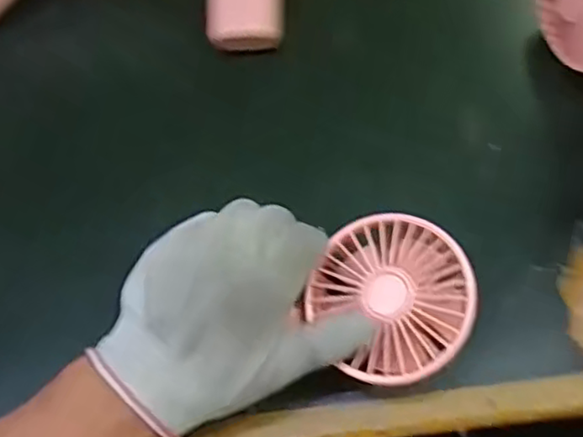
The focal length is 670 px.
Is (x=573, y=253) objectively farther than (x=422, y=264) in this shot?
Yes

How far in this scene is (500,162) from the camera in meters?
0.414

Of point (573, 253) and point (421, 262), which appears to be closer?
point (421, 262)

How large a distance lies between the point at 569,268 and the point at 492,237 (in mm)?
48

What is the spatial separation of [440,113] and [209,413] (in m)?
0.233

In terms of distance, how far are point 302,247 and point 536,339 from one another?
141 millimetres

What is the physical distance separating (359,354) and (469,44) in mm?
236

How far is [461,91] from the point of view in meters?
0.436

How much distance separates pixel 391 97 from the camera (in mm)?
432

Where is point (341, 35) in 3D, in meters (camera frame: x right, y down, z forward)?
(0.036, -0.122, 0.454)

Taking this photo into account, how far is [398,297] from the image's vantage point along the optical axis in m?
0.334

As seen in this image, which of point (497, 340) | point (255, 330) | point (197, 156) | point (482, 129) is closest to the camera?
point (255, 330)

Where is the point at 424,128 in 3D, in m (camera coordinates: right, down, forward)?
(0.087, -0.058, 0.425)

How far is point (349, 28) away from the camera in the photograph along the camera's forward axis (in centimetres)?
45.6

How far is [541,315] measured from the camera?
0.363 metres

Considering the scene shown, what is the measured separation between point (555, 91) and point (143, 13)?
291 millimetres

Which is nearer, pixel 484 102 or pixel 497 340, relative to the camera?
pixel 497 340

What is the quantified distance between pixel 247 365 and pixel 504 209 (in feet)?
0.606

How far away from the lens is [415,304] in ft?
1.092

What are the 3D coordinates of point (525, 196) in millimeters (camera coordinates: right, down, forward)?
(146, -14, 400)

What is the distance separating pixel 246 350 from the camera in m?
0.325

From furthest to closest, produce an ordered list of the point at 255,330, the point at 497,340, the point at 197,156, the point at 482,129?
the point at 197,156 > the point at 482,129 > the point at 497,340 > the point at 255,330

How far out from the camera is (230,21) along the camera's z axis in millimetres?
456
